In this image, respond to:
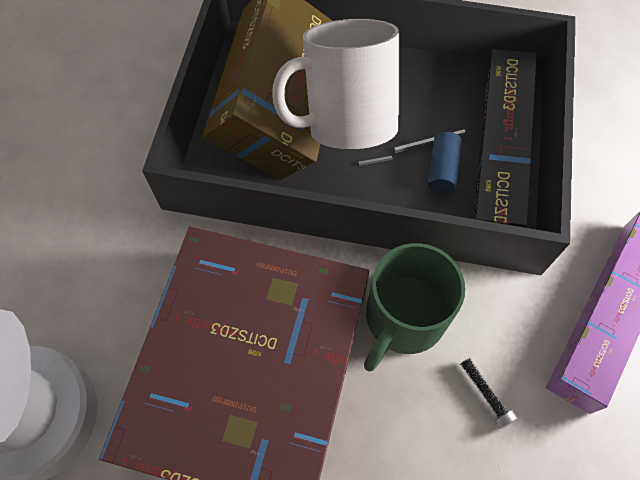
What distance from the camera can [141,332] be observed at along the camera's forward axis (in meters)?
0.57

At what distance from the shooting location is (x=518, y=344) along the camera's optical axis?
565mm

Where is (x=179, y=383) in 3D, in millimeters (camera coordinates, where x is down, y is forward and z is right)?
(113, 486, -111)

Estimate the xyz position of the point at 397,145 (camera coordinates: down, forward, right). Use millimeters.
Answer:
(-100, 651, 82)

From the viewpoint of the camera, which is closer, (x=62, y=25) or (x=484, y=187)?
(x=484, y=187)

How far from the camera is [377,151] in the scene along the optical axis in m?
0.65

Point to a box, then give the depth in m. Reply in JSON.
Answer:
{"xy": [240, 364], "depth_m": 0.493}

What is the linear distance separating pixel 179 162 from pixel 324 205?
17.5cm

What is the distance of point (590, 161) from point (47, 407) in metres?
0.57

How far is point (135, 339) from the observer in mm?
567

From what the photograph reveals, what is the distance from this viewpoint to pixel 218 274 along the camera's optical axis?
525mm

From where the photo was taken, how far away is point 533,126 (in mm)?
662

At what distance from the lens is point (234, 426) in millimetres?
473

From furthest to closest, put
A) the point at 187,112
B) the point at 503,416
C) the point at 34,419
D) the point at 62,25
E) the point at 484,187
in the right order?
the point at 62,25
the point at 187,112
the point at 484,187
the point at 503,416
the point at 34,419

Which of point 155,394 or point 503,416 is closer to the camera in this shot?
point 155,394

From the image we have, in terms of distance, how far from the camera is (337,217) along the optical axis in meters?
0.56

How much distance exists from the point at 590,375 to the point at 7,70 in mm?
678

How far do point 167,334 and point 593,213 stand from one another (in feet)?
1.41
